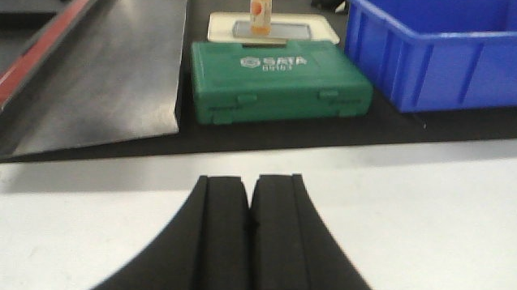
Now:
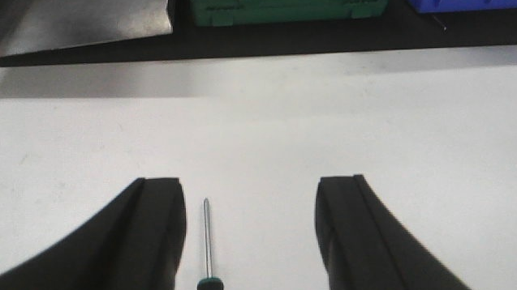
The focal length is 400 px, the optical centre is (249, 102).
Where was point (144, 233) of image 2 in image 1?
on the gripper
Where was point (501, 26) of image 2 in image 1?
[475, 123]
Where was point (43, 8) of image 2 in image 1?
[61, 110]
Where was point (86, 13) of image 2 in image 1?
[100, 114]
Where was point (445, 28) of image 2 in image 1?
[425, 125]
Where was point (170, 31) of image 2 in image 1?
[176, 130]
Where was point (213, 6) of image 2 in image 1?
[215, 107]
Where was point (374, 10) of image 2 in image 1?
[359, 109]
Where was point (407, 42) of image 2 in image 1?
[391, 138]
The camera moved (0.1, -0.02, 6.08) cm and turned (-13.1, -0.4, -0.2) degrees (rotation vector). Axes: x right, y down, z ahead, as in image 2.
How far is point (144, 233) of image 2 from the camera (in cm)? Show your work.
In image 1: it moves with the camera, so can't triangulate
Depth by eye ≈ 9.0 cm
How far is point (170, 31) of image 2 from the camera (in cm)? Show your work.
In image 1: (176, 130)
Lens distortion: small
Corrected for the turn = (176, 130) rotated by (13.1, 0.4, 0.2) degrees = (178, 38)
Shift in x = 178 - 170 = 8 px, too small to triangulate
Depth by eye ≈ 56.9 cm
